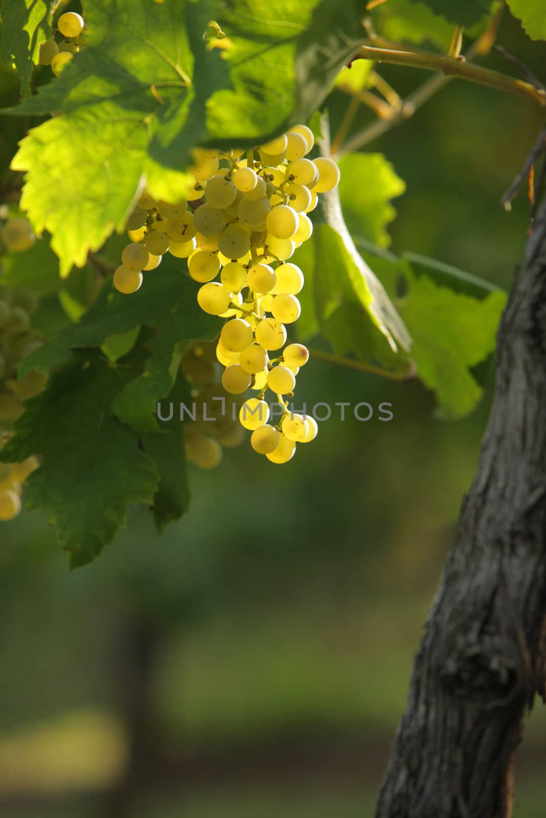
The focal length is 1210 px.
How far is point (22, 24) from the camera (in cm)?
55.4
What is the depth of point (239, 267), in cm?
54.3
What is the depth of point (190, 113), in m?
0.48
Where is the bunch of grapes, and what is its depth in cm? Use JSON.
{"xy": [246, 263], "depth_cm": 55.1}
